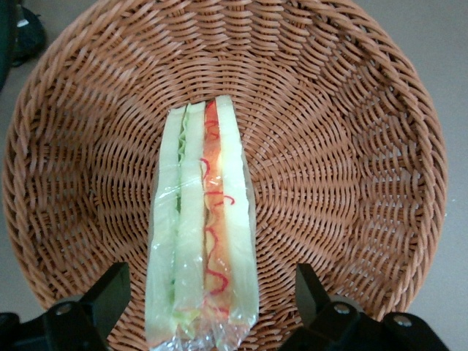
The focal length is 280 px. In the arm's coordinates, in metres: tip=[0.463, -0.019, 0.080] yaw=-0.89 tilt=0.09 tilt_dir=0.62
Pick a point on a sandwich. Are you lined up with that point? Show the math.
Sandwich: pixel (201, 234)
Where the gripper would land: (214, 270)
Offset right in the picture ≈ -0.004 m
Offset up in the picture ≈ 0.028 m
Picture right, in the arm's axes = (cos(yaw), sin(yaw)) = (cos(-0.89), sin(-0.89)) = (0.629, -0.777)
Picture up, in the arm's axes = (-sin(yaw), cos(yaw)) = (0.777, 0.629)
Move = offset right * picture right + offset up * picture up = -0.004 * (0.629, -0.777) + 0.028 * (0.777, 0.629) = (0.019, 0.021) m
New position = tip + move = (0.463, -0.019) + (0.019, 0.021) = (0.482, 0.002) m
Length of the move = sqrt(0.019^2 + 0.021^2) = 0.028 m
Lined up (within 0.02 m)? 0.028 >= 0.02, so no
